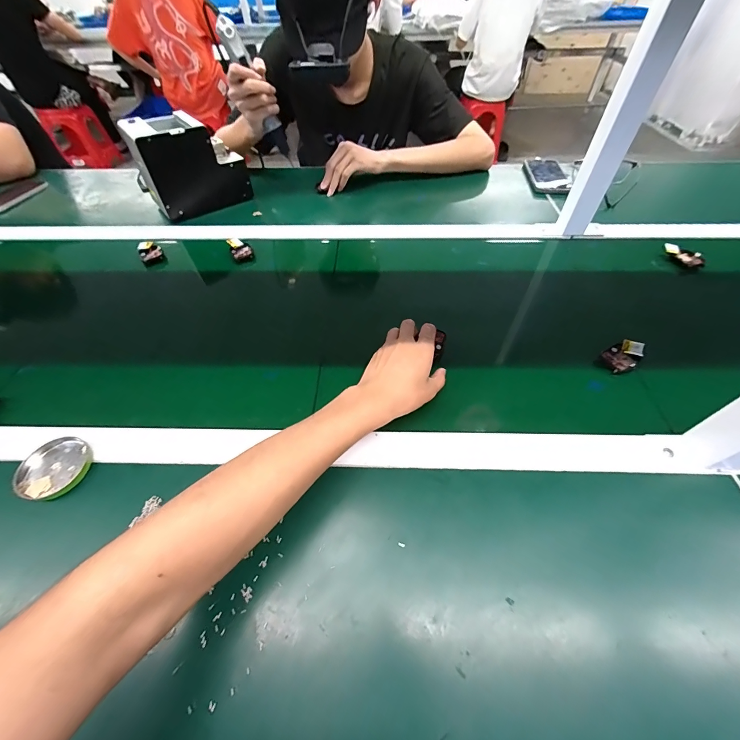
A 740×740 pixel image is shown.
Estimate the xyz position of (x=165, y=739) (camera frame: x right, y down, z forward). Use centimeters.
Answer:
(-14.3, 25.7, 23.5)

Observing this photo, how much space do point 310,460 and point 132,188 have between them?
0.821 meters

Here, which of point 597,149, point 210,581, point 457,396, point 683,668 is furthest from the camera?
point 597,149

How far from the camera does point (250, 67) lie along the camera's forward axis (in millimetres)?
595

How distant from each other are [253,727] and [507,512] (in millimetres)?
262

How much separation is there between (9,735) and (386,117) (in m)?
1.089

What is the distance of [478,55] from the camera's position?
79.94 inches

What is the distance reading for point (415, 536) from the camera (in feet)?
1.037

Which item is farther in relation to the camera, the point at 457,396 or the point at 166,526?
the point at 457,396

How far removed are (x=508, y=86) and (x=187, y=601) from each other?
2.943 m

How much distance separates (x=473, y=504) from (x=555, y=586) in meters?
0.089

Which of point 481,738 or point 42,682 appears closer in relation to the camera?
point 42,682

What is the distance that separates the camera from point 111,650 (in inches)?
7.07

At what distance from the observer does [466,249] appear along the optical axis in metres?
0.606

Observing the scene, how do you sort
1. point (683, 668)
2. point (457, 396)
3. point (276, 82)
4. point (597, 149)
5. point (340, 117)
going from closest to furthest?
1. point (683, 668)
2. point (457, 396)
3. point (597, 149)
4. point (276, 82)
5. point (340, 117)

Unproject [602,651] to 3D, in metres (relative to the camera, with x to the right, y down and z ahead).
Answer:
(0.181, 0.219, 0.262)

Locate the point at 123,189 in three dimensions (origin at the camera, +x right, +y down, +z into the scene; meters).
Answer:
(-0.551, -0.402, 0.750)

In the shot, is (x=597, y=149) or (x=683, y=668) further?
(x=597, y=149)

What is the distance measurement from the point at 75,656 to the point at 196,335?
750 millimetres

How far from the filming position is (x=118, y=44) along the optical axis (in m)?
1.894

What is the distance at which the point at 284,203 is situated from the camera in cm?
75.9

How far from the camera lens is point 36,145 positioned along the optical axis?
960 mm

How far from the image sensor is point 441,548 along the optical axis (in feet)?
1.015
